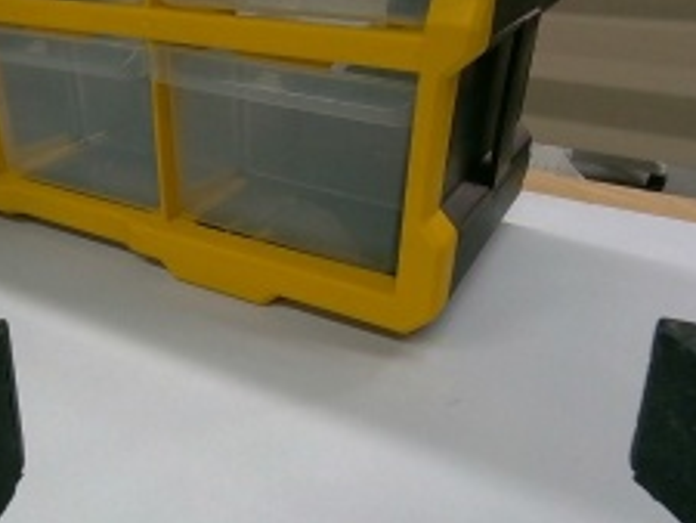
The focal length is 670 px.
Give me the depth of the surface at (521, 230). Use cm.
Approx. 38.1 cm.

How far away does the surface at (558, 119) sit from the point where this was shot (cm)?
Approx. 139.6 cm.

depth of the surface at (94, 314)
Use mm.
Approx. 286 mm.

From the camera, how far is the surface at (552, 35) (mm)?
Approx. 1330 mm.

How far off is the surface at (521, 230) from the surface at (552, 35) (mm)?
Approx. 1068 mm.

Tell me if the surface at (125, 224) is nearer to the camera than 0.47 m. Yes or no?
Yes.

